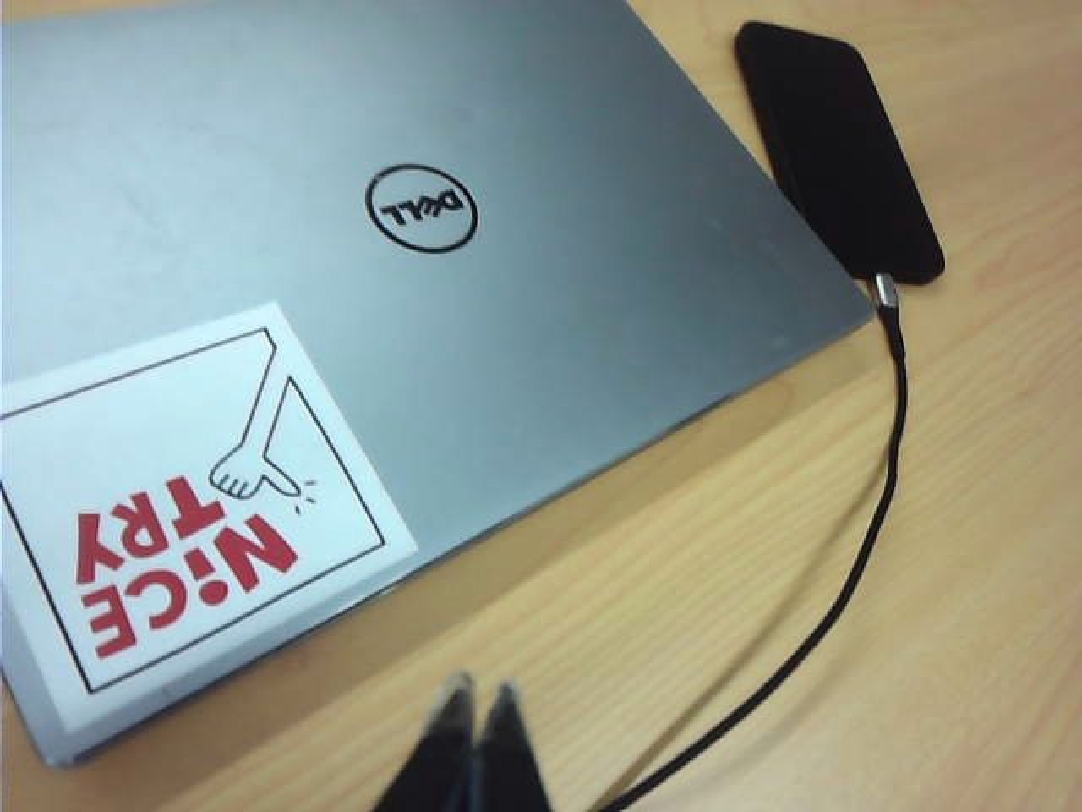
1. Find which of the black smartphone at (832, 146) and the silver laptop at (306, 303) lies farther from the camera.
black smartphone
